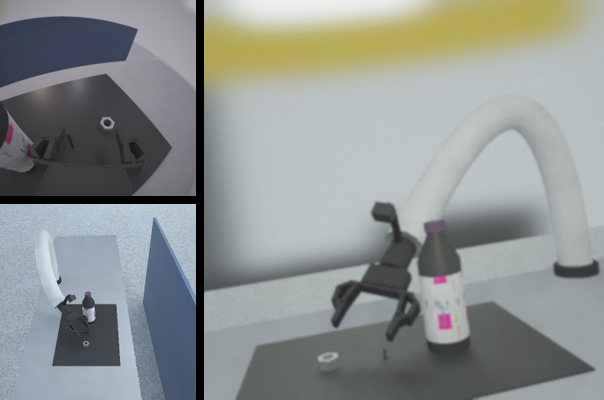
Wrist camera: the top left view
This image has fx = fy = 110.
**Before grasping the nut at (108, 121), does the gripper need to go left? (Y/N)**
N.

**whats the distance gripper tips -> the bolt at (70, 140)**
About 1.8in.

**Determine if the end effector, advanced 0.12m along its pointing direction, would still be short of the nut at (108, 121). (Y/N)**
N.

